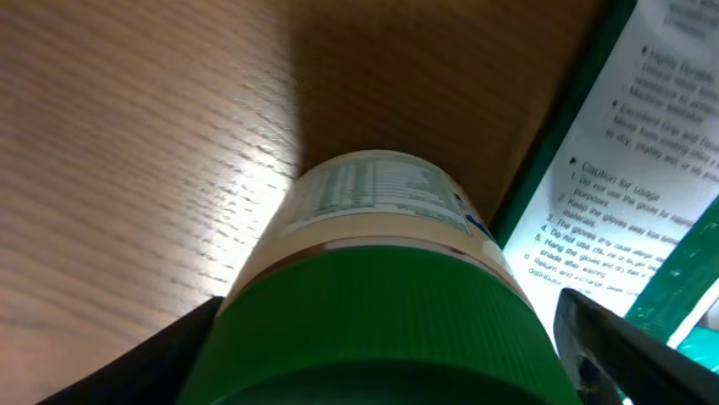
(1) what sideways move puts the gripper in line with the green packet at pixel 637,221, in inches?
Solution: Right by 2.9 in
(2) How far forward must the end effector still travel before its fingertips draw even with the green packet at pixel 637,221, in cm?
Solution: ~2.8 cm
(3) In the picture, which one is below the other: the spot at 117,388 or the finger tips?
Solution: The spot at 117,388
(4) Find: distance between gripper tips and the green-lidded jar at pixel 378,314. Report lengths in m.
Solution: ~0.048 m
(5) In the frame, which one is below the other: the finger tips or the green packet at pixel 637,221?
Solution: The finger tips
